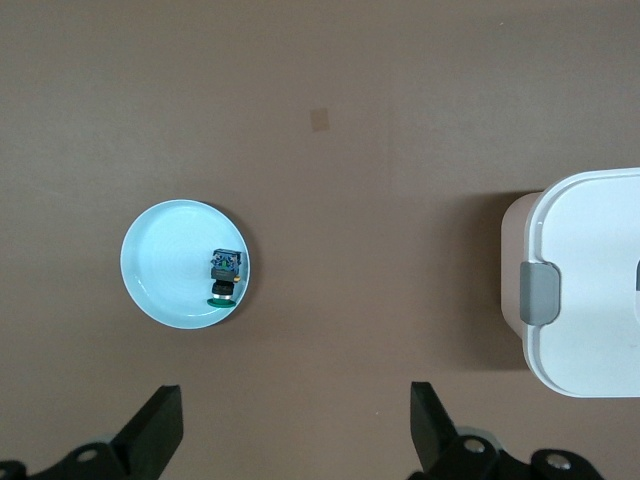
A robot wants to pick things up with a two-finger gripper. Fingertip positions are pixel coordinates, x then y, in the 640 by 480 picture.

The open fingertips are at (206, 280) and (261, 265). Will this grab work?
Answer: Yes

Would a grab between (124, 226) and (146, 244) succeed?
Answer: Yes

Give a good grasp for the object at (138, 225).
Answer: [[205, 266], [249, 305]]

